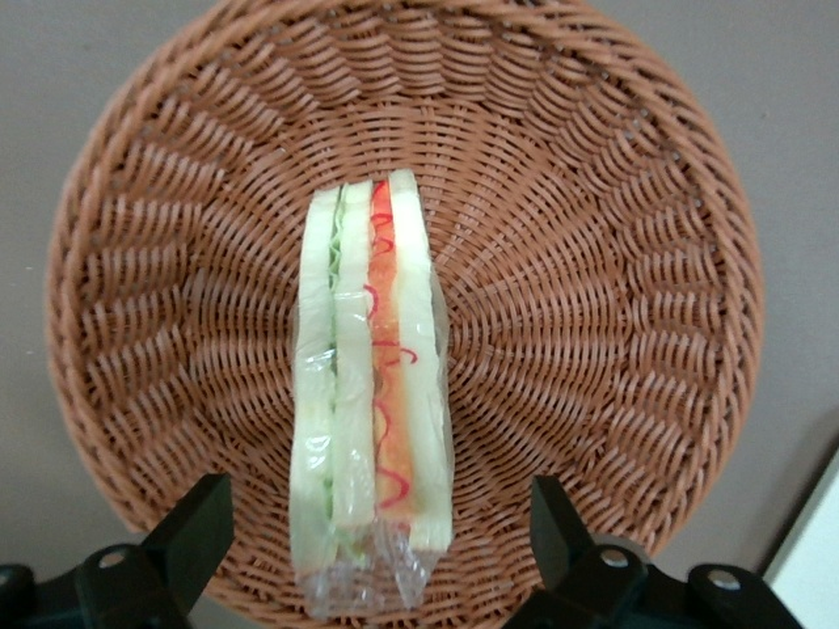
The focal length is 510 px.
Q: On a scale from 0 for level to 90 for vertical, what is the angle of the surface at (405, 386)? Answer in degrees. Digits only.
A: 33
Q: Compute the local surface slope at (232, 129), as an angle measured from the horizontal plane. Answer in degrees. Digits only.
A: 62
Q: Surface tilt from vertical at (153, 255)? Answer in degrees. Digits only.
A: 27
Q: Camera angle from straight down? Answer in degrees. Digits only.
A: 11
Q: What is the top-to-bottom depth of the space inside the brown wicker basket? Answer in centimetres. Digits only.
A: 5
